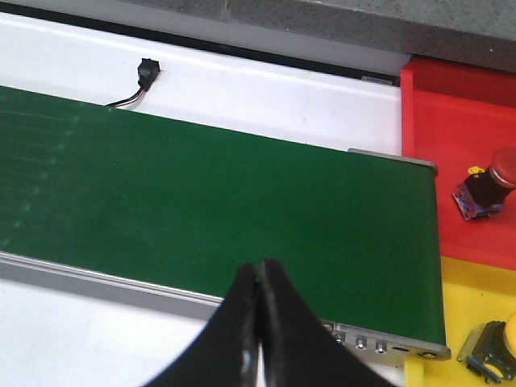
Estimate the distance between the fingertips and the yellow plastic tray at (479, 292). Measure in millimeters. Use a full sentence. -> The gap between the jaw tips and the yellow plastic tray is about 319 millimeters.
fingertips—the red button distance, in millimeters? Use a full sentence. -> The distance separating the red button from the fingertips is 316 millimeters.
